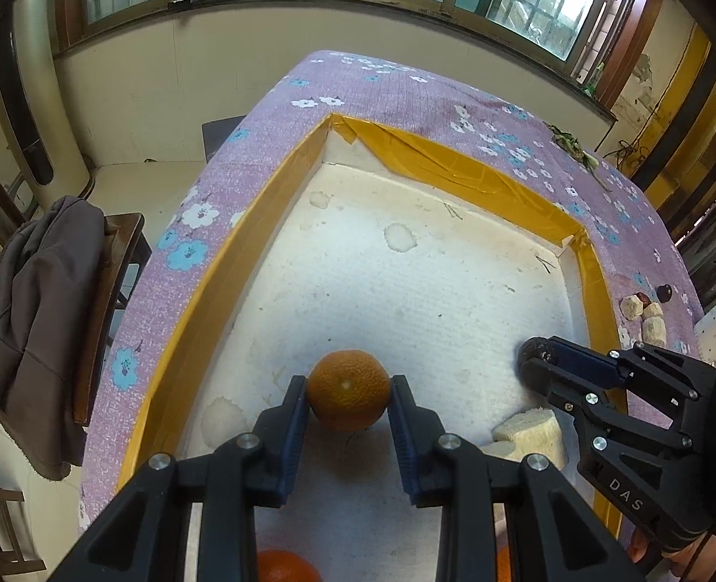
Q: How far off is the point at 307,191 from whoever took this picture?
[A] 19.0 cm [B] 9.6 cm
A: A
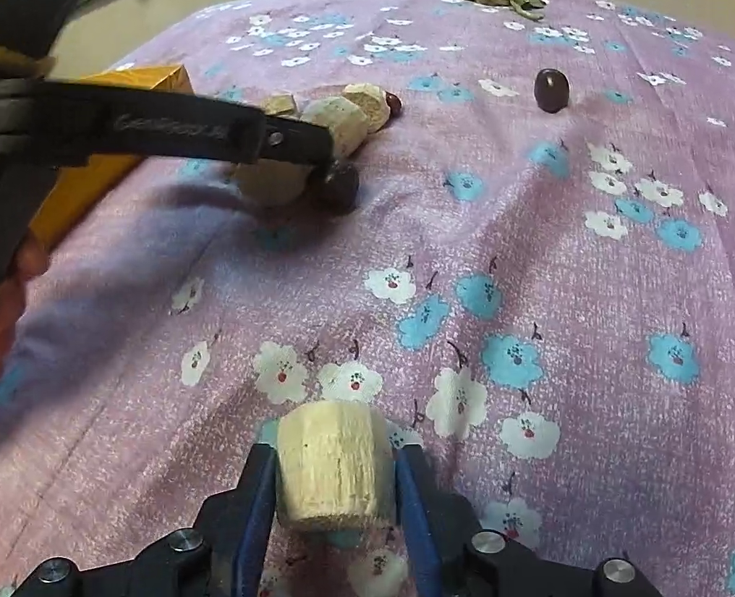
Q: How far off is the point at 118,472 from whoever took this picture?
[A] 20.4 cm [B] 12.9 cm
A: B
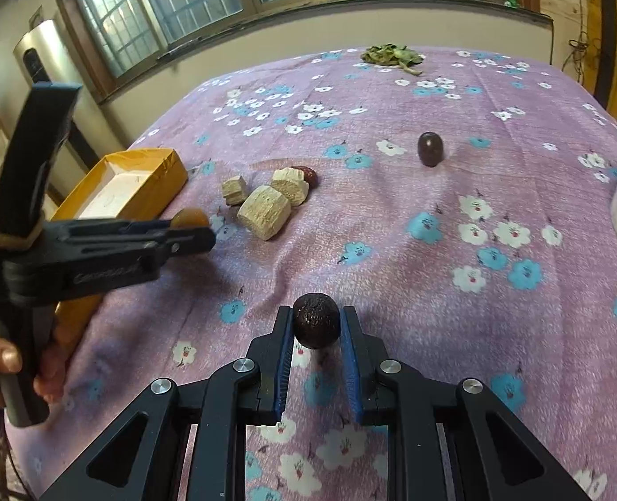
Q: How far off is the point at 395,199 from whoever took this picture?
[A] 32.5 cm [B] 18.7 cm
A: B
